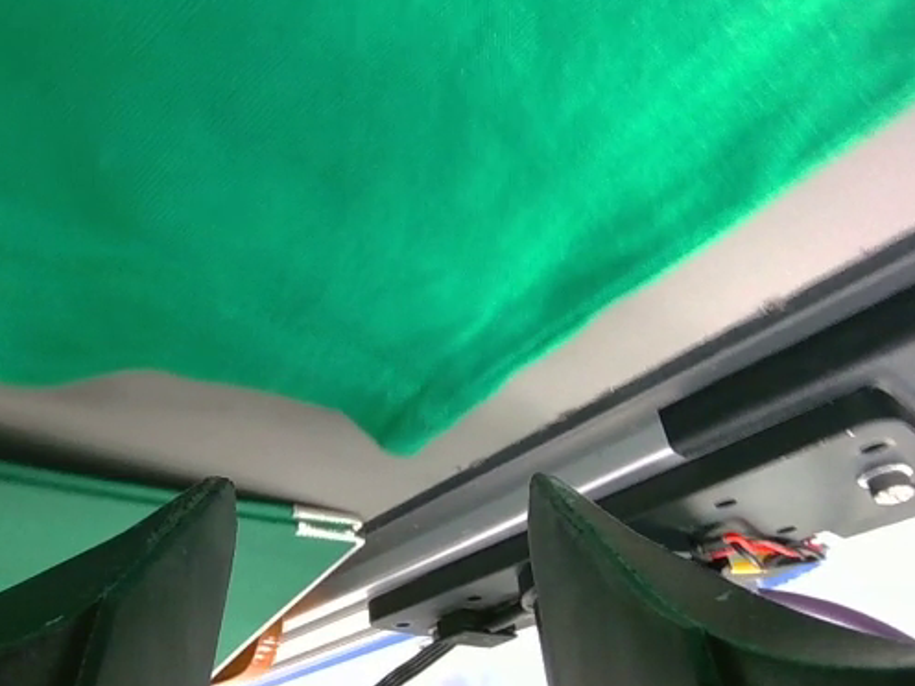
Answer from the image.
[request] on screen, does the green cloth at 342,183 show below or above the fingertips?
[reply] Above.
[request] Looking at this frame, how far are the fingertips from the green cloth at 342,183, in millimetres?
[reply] About 67 millimetres.
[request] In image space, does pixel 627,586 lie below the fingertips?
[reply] Yes.
